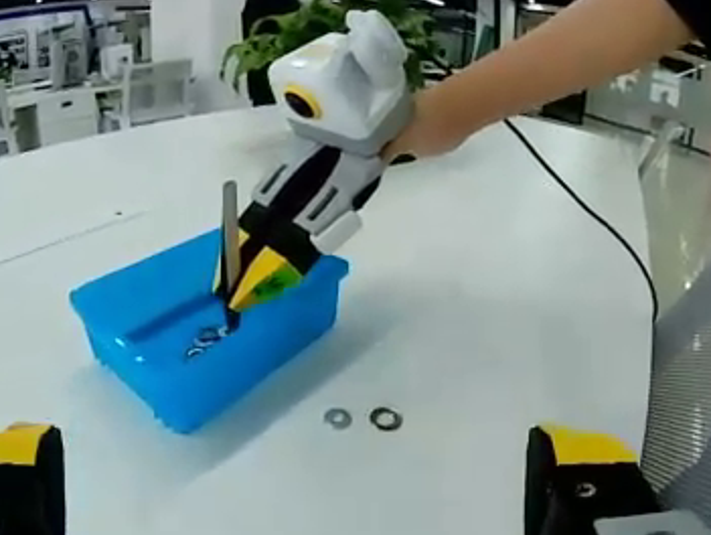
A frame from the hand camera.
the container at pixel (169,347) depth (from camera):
28 cm.
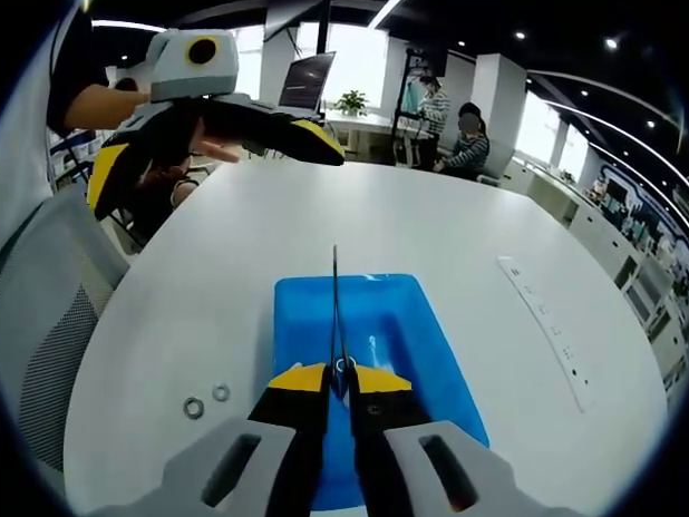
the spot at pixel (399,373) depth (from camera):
18 cm.
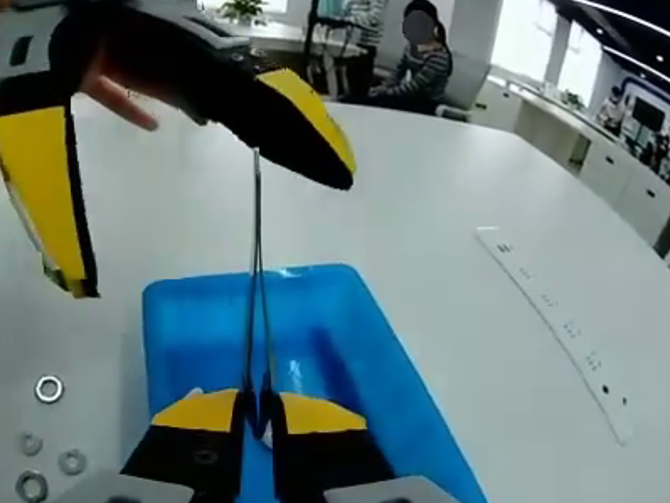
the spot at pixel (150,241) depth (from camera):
26 cm.
